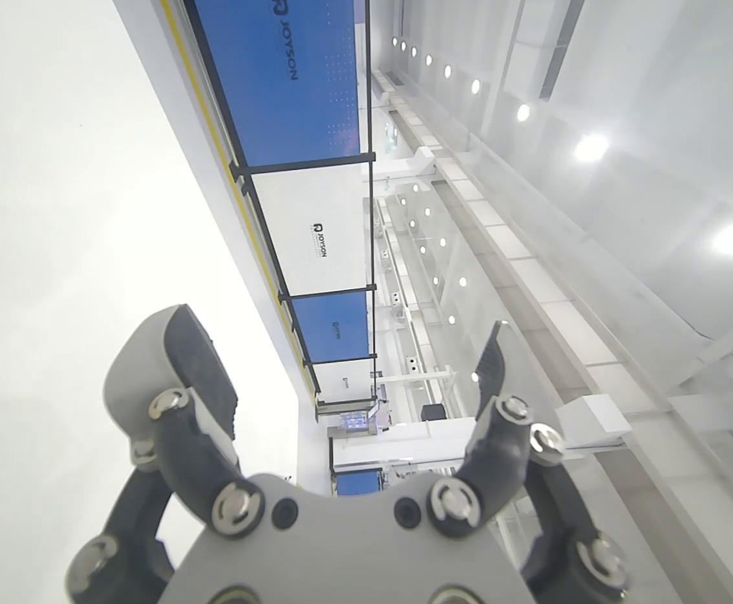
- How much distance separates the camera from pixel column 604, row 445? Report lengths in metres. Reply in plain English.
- Measured from the camera, pixel column 604, row 445 is 3.07 m away.
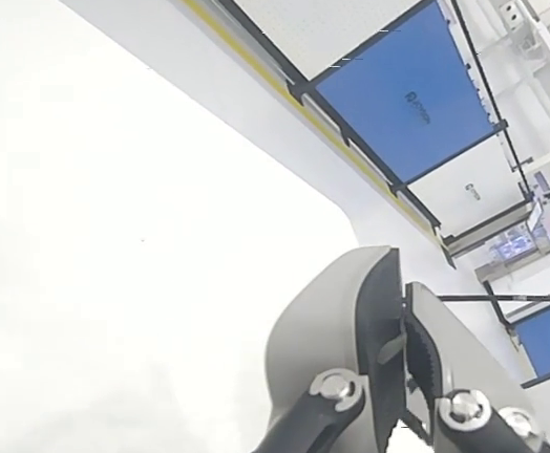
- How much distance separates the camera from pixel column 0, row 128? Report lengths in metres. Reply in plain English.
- Measured from the camera, pixel column 0, row 128 is 0.33 m away.
